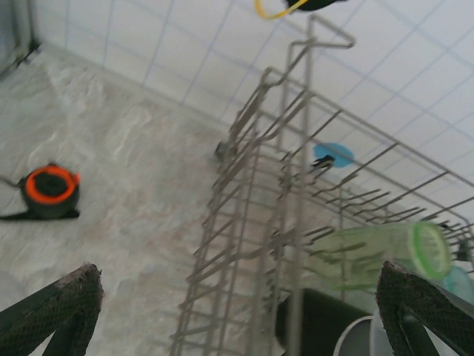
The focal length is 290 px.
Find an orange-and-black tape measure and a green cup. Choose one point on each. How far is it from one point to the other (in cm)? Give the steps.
Orange-and-black tape measure: pixel (48, 191), depth ≈ 30.4 cm
Green cup: pixel (370, 252), depth ≈ 33.0 cm
Difference in the image plane ≈ 35.9 cm
Depth difference = 33.0 - 30.4 = 2.6 cm
Distance = √(difference in the image plane² + depth difference²) = √(35.9² + 2.6²) = 36.0 cm
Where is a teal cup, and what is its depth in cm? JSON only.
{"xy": [459, 285], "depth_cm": 36.4}
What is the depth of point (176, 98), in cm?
52.2
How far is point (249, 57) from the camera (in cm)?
44.4
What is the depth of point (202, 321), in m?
0.34
